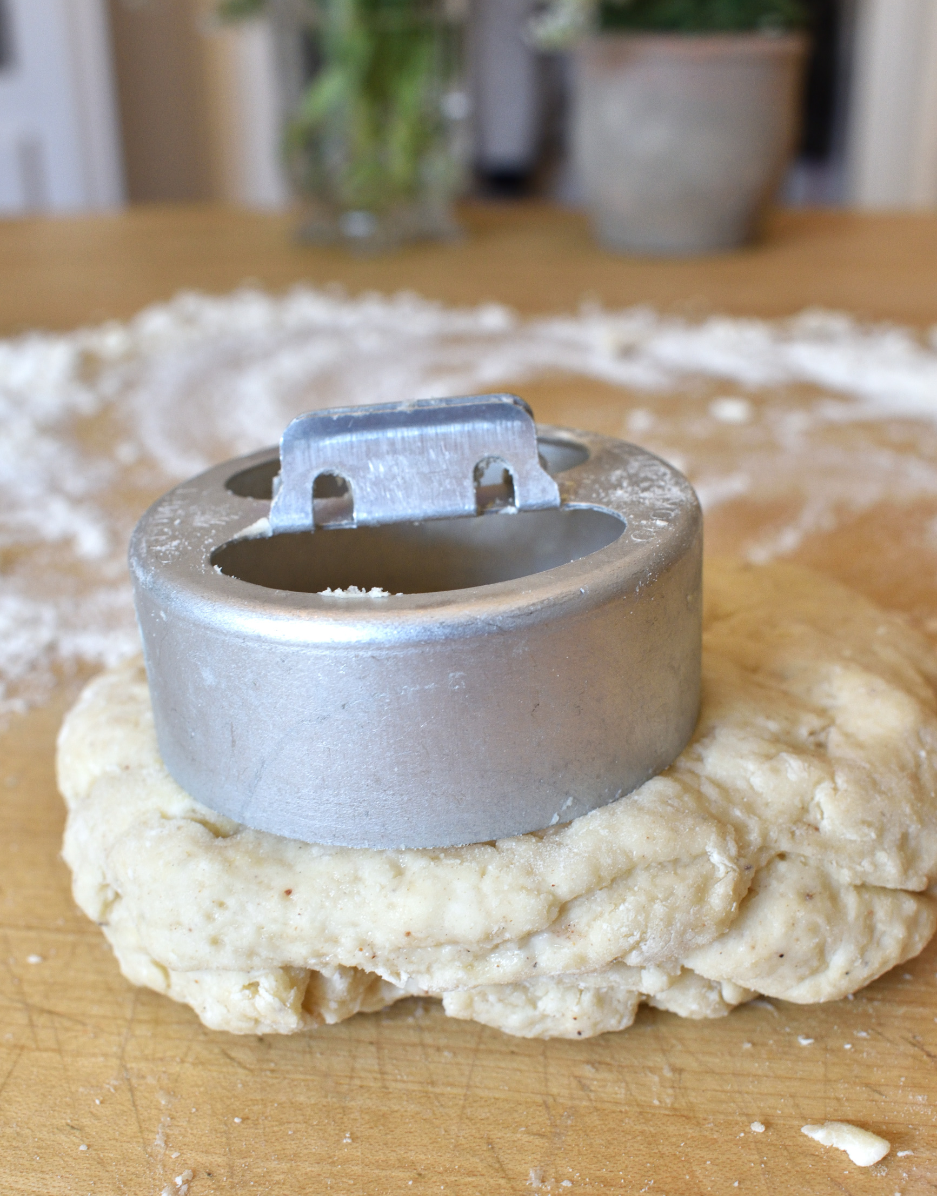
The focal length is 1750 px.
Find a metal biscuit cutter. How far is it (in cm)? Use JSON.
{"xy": [423, 625], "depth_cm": 19.9}
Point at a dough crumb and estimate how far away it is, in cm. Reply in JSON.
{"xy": [850, 1141], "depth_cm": 21.0}
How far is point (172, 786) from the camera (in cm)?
22.9
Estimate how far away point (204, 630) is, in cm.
20.7
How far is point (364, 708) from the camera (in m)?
0.204
